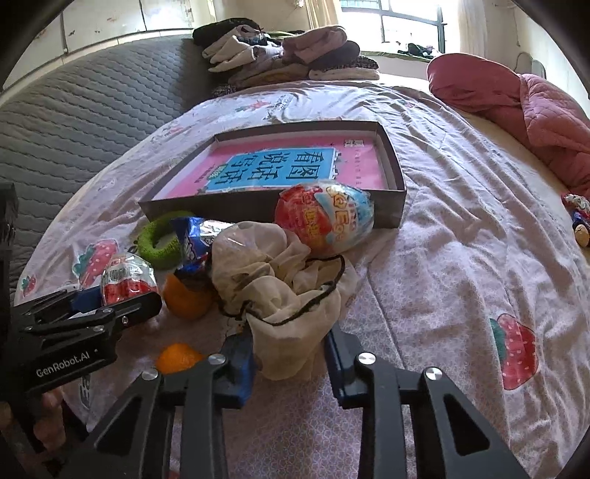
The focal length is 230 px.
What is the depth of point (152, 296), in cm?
13.5
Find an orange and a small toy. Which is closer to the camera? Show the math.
Orange: at (179, 356), depth ≈ 11.0 cm
Small toy: at (330, 217), depth ≈ 13.7 cm
Depths: 11.0 < 13.7
Answer: orange
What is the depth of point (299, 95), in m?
0.58
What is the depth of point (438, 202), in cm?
18.9
